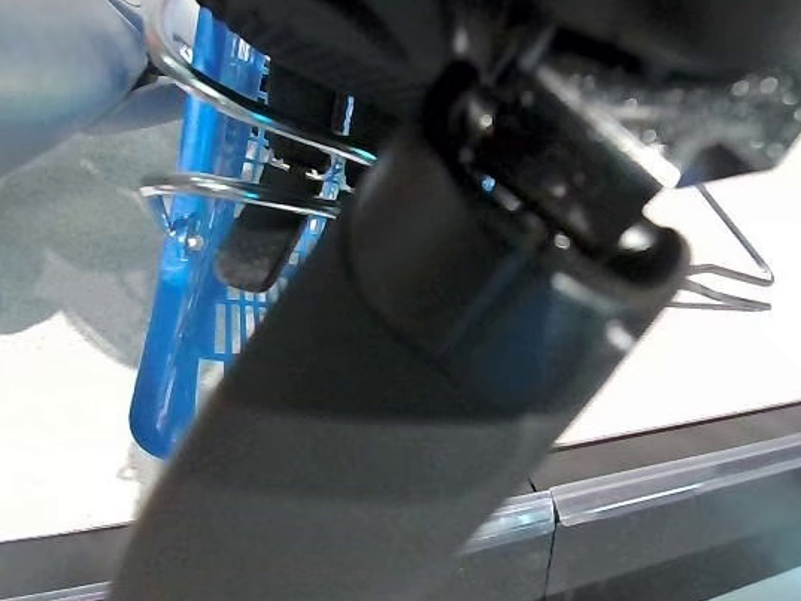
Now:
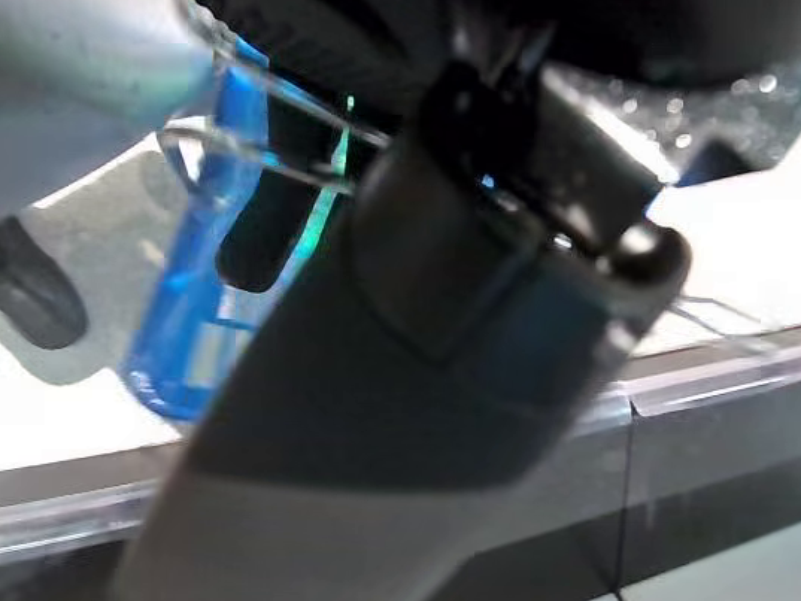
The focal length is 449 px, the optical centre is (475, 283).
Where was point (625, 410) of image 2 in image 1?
[549, 519]
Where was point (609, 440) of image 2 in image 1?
[533, 545]
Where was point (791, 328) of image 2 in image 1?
[720, 419]
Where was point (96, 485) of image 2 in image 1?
[57, 579]
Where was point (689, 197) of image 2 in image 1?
hidden
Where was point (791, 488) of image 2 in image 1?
[702, 573]
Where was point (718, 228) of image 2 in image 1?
[656, 336]
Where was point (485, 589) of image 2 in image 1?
out of view
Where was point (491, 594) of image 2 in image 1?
out of view
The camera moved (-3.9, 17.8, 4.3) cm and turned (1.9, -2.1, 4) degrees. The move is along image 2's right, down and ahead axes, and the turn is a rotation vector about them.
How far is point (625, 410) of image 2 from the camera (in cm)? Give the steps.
In image 1: (549, 519)
Lens distortion: small
Without the rotation = (549, 519) rotated by (-1.9, 2.1, -4) degrees = (585, 534)
Disparity in y = 534 - 410 = 124 px
Pixels from centre = 534 - 283 = 251 px
Depth = (focal length * move down - pixels from centre * move ahead) / disparity = (449 * 17.8 - 251 * 4.3) / 124 = (7992.2 - 1079.3) / 124 = 6912.9 / 124 = 55.7 cm
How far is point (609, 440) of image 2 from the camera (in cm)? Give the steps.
In image 1: (533, 545)
Lens distortion: small
Without the rotation = (533, 545) rotated by (-1.9, 2.1, -4) degrees = (570, 562)
Disparity in y = 562 - 440 = 122 px
Pixels from centre = 562 - 283 = 279 px
Depth = (focal length * move down - pixels from centre * move ahead) / disparity = (449 * 17.8 - 279 * 4.3) / 122 = (7992.2 - 1199.7) / 122 = 6792.5 / 122 = 55.7 cm
